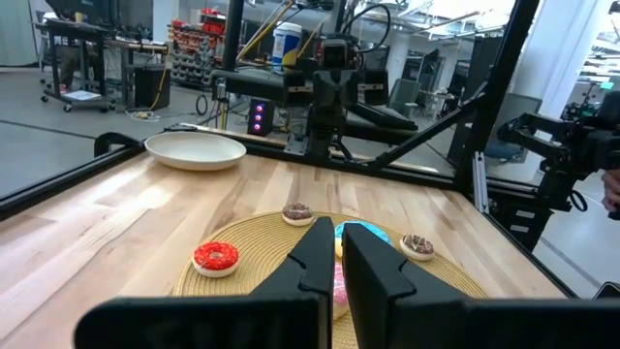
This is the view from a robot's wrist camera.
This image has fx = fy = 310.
Projected onto the approach axis, the distance from the fingertips to the red donut at (216, 255) comes to 17.0cm.
Seen from the wrist camera, the red donut at (216, 255) sits off the gripper axis vertically, at 12.4cm down.
The lateral offset of the red donut at (216, 255) from the gripper fingertips is 10.7cm to the left.
